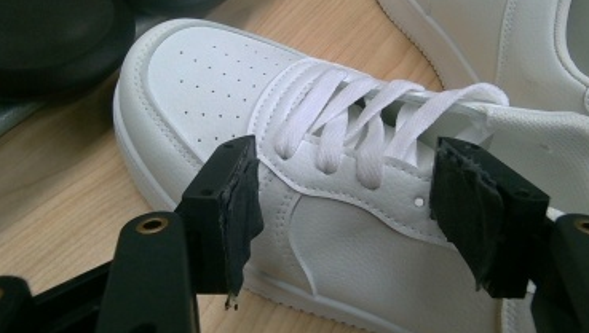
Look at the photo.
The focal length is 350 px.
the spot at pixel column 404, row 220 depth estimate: 0.098 m
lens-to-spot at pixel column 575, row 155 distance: 0.114 m
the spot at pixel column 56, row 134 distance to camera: 0.182 m
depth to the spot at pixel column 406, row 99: 0.118 m
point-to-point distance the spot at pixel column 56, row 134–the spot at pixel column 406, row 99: 0.173 m
